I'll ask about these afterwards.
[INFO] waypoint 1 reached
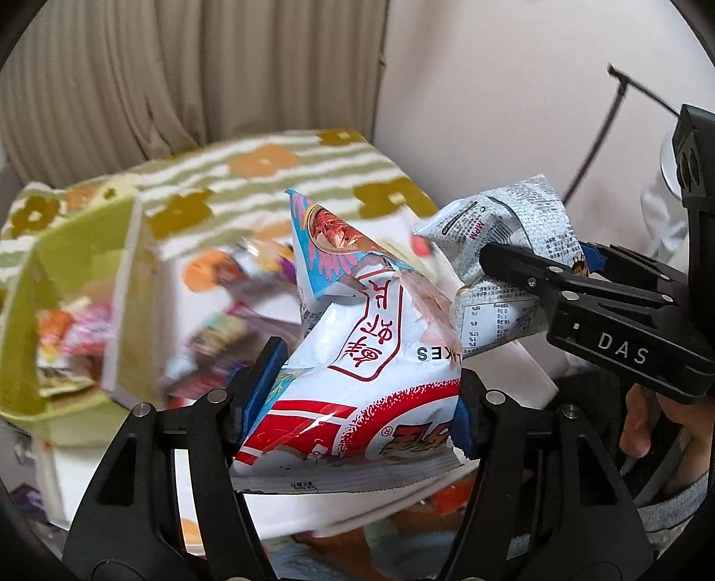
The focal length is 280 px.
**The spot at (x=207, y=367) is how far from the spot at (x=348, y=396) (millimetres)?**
About 160 mm

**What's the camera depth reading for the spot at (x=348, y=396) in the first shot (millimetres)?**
About 69 mm

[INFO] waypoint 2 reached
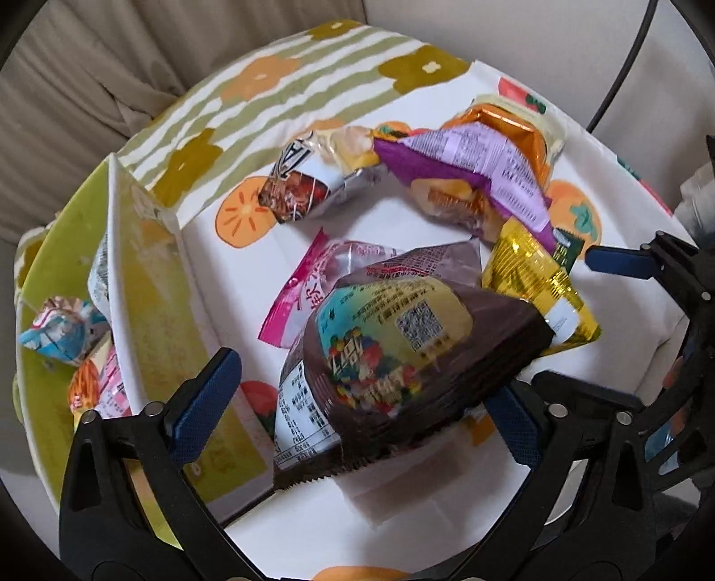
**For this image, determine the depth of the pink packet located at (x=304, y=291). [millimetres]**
About 180 mm

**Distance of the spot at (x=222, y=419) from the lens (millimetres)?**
About 137 mm

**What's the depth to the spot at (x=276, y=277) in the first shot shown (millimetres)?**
About 341 mm

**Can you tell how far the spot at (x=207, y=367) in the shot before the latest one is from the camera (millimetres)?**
About 177 mm

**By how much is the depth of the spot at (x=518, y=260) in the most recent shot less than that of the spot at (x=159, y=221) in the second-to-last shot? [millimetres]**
572 mm

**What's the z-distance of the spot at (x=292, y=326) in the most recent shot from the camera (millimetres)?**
About 186 mm

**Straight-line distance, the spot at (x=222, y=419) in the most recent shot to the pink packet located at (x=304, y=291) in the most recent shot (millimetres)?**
About 101 mm

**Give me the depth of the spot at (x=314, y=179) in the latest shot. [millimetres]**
About 182 mm

